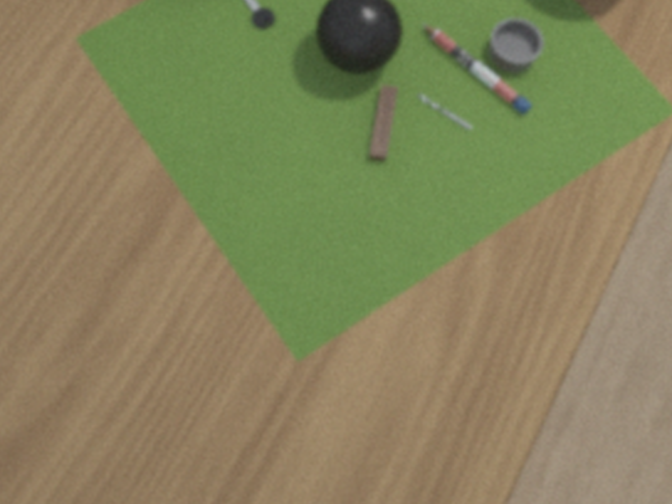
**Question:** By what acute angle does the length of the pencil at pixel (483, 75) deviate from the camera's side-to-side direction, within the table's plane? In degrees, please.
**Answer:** 44

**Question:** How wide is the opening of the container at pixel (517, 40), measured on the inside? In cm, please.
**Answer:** 3.6

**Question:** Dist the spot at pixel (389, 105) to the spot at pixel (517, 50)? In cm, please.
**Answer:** 11.9

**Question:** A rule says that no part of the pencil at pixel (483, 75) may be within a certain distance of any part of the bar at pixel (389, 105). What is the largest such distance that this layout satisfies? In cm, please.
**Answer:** 5.4

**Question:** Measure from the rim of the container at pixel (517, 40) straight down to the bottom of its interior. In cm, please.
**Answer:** 1.5

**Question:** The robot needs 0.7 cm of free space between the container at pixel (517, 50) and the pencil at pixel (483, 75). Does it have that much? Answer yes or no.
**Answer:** yes

